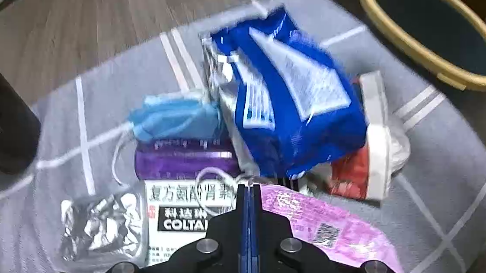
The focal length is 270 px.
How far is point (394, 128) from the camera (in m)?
0.21
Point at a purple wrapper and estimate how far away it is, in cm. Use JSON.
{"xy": [176, 158], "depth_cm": 19.2}
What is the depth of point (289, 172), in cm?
16.4
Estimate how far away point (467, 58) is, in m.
0.35
